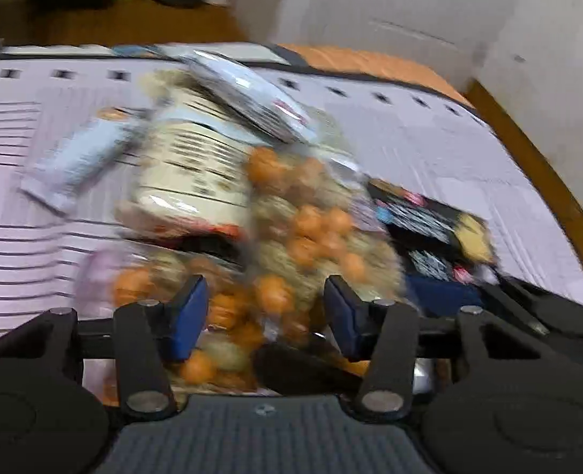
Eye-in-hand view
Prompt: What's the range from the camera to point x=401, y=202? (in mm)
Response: About 285 millimetres.

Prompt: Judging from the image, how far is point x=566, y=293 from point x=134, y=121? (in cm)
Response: About 40.4 centimetres.

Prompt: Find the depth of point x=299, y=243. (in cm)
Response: About 18.0 centimetres.

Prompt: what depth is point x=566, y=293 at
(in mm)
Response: About 319 millimetres.

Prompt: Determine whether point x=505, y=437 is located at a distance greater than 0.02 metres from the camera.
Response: Yep.

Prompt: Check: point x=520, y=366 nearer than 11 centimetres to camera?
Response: Yep.

